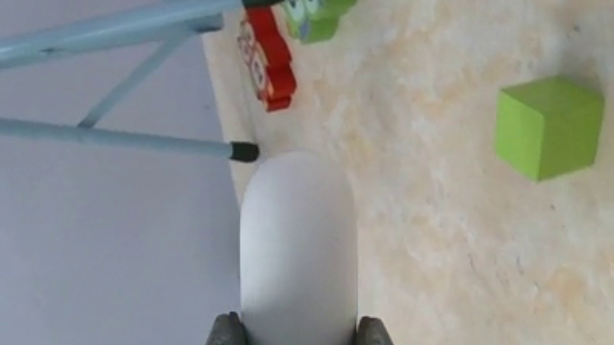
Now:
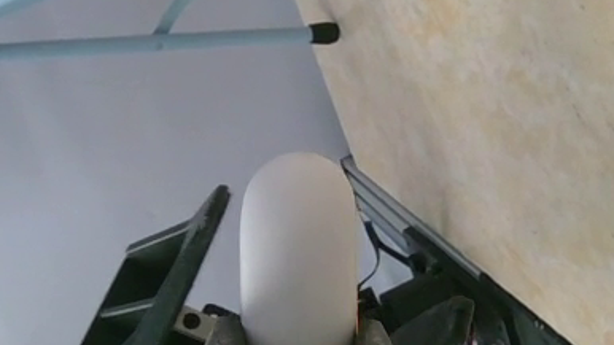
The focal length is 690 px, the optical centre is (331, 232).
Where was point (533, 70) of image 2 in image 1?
[436, 218]
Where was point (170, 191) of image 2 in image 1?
[62, 281]
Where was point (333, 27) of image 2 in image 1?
[253, 148]
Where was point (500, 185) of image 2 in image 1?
[393, 318]
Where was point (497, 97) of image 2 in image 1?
[400, 237]
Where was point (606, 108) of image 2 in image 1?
[497, 262]
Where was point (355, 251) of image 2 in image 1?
moved
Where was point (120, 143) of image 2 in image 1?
[17, 226]
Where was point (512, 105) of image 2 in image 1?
[414, 246]
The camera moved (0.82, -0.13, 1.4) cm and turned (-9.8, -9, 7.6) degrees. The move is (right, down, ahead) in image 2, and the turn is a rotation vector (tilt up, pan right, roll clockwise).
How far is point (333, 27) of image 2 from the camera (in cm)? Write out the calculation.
In image 1: (253, 148)
Lens distortion: small
With the camera's turn undone = (253, 148) rotated by (9.8, 9, -7.6) degrees = (342, 30)
Disparity in x = 342 - 333 = 9 px, too small to triangulate
Estimated depth ≈ 60.6 cm
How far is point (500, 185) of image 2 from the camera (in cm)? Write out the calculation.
In image 1: (393, 318)
Lens distortion: small
With the camera's turn undone = (393, 318) rotated by (9.8, 9, -7.6) degrees = (507, 184)
Disparity in x = 507 - 500 = 7 px, too small to triangulate
Estimated depth ≈ 42.2 cm
